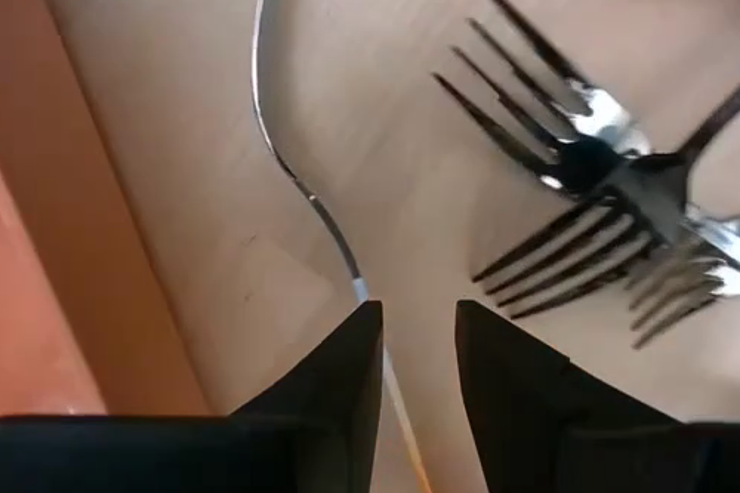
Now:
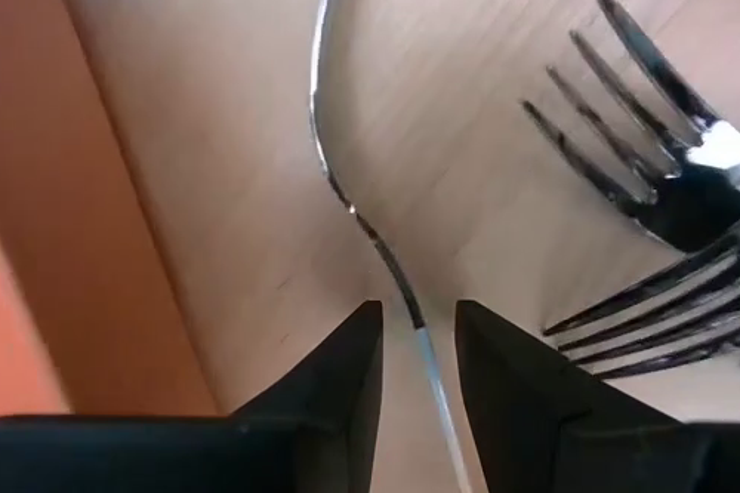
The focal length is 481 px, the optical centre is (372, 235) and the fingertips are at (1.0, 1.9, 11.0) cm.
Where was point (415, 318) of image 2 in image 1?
[352, 270]
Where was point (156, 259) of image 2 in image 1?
[129, 226]
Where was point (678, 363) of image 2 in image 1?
[580, 294]
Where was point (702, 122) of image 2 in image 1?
[582, 89]
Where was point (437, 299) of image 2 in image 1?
[374, 253]
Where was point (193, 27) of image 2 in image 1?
[156, 20]
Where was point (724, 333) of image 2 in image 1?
[612, 266]
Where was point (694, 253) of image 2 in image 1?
[585, 198]
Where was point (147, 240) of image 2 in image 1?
[121, 209]
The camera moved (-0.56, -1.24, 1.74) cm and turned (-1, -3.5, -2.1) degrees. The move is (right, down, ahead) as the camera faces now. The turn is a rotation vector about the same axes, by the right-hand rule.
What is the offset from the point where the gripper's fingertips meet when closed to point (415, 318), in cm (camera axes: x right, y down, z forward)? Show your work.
Match in image 1: (352, 270)
Lens distortion: small
Corrected for the turn = (352, 270) rotated by (1, 3.5, 2.1) degrees = (380, 261)
Shift in y = 261 - 318 = -57 px
Pixels from centre = 261 - 235 = 26 px
Depth = (focal length × move down - pixels from centre × move ahead) / shift = (481 × (-1.24) - 26 × 1.74) / (-57) = (-596.44 - 45.24) / (-57) = -641.68 / (-57) = 11.3 cm
Right of the camera = (x - centre x) × depth / focal length = (415 - 372) × 11.3 / 481 = 1.0 cm
Down from the camera = (y - centre y) × depth / focal length = (318 - 235) × 11.3 / 481 = 1.9 cm
Offset = (right, down, depth) - fingertips = (1.0, 1.9, 11.3) - (1.0, 1.9, 11.0) = (0.0, 0.0, 0.3) cm
Is that point where the fingertips would close? yes
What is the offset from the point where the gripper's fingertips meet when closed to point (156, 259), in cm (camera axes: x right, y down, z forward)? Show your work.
Match in image 1: (129, 226)
Lens distortion: small
Corrected for the turn = (129, 226) rotated by (1, 3.5, 2.1) degrees = (165, 210)
Shift in y = 210 - 259 = -49 px
Pixels from centre = 210 - 235 = -25 px
Depth = (focal length × move down - pixels from centre × move ahead) / shift = (481 × (-1.24) - (-25) × 1.74) / (-49) = (-596.44 - (-43.5)) / (-49) = -552.94 / (-49) = 11.3 cm
Right of the camera = (x - centre x) × depth / focal length = (156 - 372) × 11.3 / 481 = -5.1 cm
Down from the camera = (y - centre y) × depth / focal length = (259 - 235) × 11.3 / 481 = 0.6 cm
Offset = (right, down, depth) - fingertips = (-5.1, 0.6, 11.3) - (1.0, 1.9, 11.0) = (-6.1, -1.3, 0.3) cm
Is that point where the fingertips would close? no
